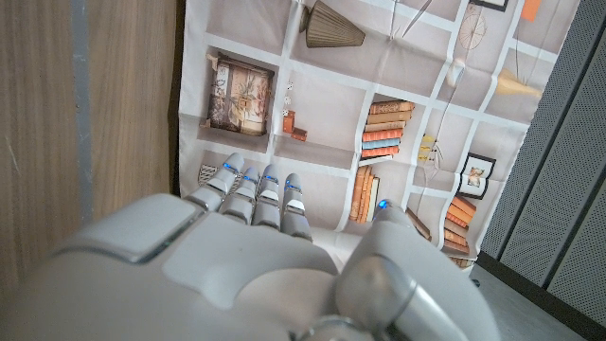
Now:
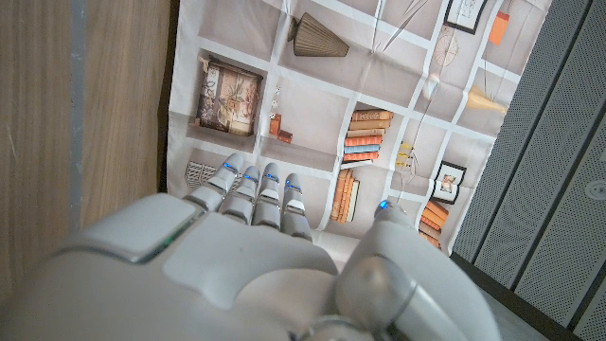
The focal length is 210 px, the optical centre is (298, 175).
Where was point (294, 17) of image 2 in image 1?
[305, 6]
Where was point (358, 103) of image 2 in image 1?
[376, 95]
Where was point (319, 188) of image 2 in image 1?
[336, 186]
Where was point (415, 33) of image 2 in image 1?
[437, 15]
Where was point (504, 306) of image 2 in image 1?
[536, 305]
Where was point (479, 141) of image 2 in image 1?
[510, 130]
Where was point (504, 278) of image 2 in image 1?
[534, 275]
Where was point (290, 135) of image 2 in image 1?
[304, 133]
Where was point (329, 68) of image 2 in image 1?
[344, 59]
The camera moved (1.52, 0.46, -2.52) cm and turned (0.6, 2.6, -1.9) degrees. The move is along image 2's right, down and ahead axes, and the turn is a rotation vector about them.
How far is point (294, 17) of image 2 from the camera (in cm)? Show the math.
In image 1: (305, 6)
Lens distortion: small, but non-square pixels can throw off triangulation
Depth by eye ≈ 42.7 cm
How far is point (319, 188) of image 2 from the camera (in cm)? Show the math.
In image 1: (336, 186)
Lens distortion: small
Without the rotation = (336, 186) rotated by (-0.6, -2.6, 1.9) degrees = (326, 189)
Shift in x = 326 − 319 = 7 px, too small to triangulate
Depth by eye ≈ 52.1 cm
